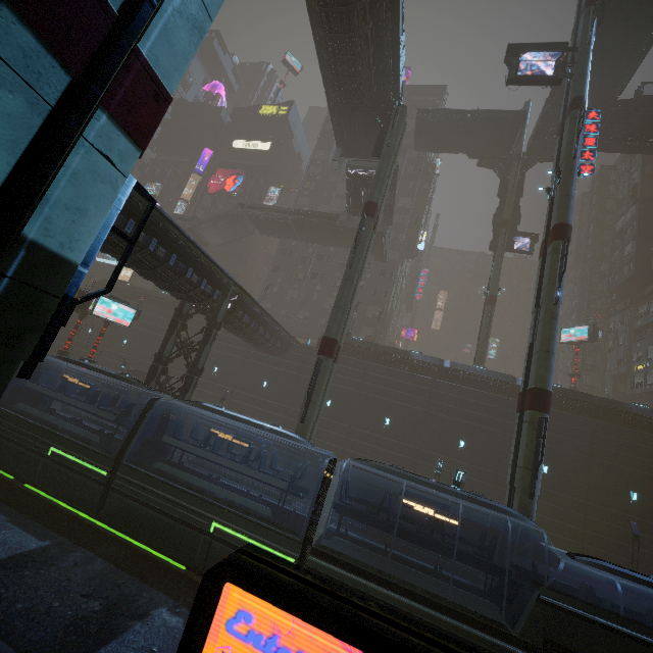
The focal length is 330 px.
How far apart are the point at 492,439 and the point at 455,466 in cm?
370

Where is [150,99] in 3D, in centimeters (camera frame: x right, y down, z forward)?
(-267, -345, 496)

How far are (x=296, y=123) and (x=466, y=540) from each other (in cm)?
6859

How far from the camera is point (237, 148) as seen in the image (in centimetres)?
5775

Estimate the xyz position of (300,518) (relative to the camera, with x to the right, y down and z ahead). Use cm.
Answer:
(-107, 793, 1347)

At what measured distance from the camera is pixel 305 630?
443 inches

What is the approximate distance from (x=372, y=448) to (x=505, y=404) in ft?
37.8

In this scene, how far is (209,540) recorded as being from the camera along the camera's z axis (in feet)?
38.0

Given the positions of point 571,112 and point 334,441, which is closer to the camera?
point 571,112

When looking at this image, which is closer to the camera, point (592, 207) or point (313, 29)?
point (313, 29)

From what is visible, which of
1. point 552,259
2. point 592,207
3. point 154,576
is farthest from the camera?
point 592,207

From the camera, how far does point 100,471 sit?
43.2ft

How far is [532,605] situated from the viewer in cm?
920

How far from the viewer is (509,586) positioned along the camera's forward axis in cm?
1136

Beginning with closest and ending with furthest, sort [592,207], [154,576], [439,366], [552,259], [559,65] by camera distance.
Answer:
[154,576], [552,259], [559,65], [439,366], [592,207]

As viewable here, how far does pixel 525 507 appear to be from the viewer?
540 inches

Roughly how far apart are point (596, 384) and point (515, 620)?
49.2 m

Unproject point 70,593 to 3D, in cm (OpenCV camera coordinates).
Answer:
(-780, 815, 997)

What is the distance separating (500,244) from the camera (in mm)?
34375

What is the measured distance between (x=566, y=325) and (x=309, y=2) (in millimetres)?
64183

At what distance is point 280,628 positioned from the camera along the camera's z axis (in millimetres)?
11172

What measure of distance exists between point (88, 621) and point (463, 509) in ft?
79.4
